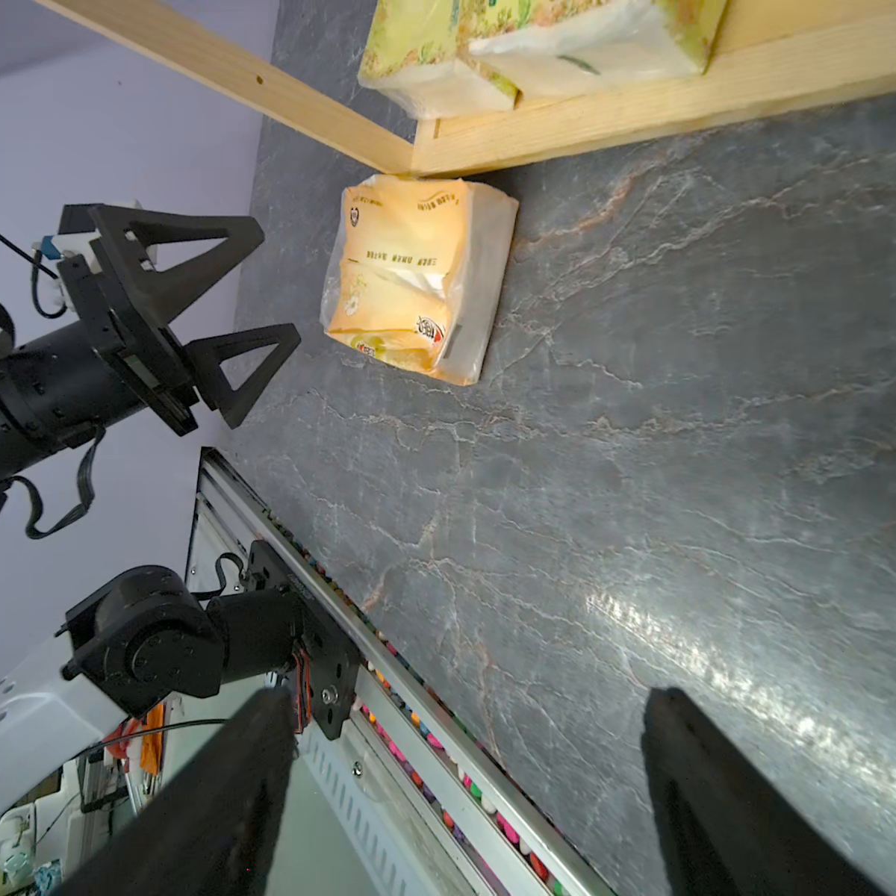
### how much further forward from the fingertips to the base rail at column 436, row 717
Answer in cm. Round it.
13cm

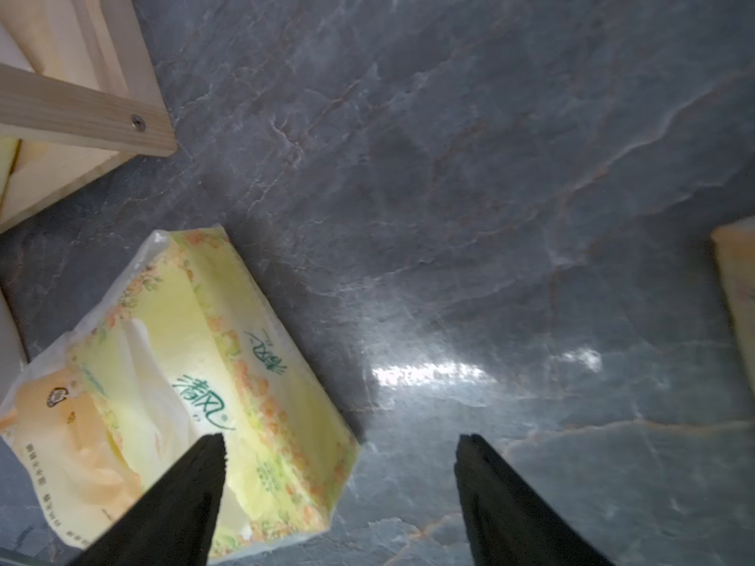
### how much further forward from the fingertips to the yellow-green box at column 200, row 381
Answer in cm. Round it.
4cm

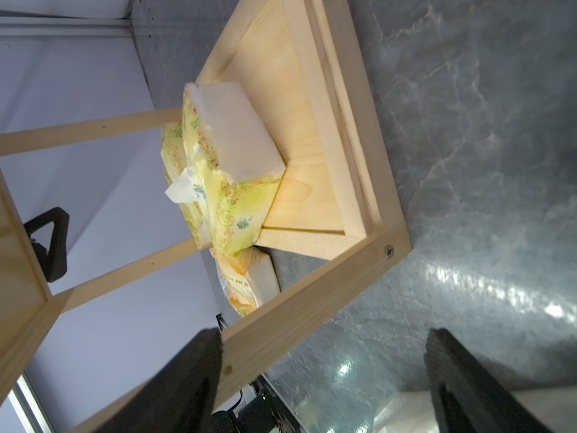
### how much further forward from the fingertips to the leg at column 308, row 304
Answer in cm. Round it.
3cm

